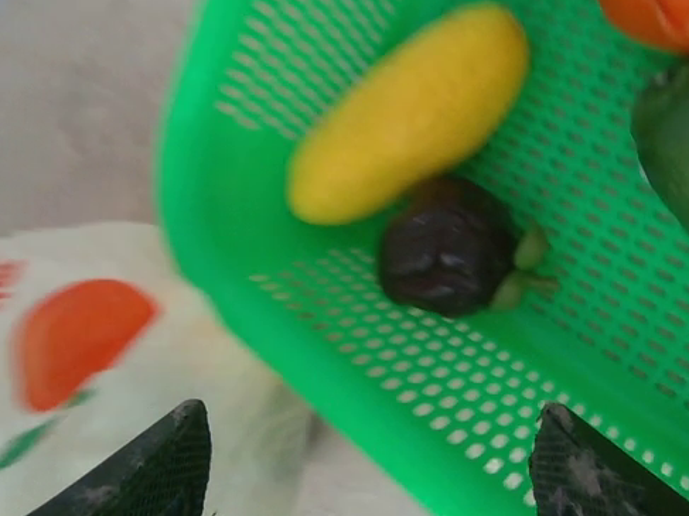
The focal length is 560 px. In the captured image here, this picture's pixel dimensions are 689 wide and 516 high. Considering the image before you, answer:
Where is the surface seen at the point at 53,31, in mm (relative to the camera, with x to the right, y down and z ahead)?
(-237, -184, 457)

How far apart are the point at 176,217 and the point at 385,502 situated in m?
0.185

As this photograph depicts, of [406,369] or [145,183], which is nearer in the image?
[406,369]

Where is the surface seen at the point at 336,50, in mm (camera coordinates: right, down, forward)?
(-4, -97, 256)

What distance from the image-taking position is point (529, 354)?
240 mm

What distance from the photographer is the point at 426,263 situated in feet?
0.716

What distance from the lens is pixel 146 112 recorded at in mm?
395

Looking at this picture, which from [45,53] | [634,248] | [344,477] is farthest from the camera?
[45,53]

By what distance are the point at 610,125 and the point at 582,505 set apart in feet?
0.620

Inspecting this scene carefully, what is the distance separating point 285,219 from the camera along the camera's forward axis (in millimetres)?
264

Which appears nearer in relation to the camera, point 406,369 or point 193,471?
point 193,471

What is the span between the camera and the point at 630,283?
22.3cm

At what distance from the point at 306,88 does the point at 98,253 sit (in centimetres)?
11.7

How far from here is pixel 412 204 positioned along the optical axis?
228 mm

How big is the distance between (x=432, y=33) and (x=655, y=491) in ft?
0.624

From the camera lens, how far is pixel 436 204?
0.721 feet

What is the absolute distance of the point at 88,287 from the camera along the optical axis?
0.225 metres

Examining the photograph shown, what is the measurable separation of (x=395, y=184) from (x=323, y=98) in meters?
0.062

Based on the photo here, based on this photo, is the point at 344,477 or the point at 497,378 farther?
the point at 344,477

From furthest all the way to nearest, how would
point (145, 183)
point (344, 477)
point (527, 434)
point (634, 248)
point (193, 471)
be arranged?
point (145, 183) > point (344, 477) > point (634, 248) > point (527, 434) > point (193, 471)

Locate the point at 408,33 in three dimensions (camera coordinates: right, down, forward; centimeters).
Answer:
(3.2, -11.2, 27.4)

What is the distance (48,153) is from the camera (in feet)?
1.535

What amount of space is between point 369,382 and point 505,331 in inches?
3.13
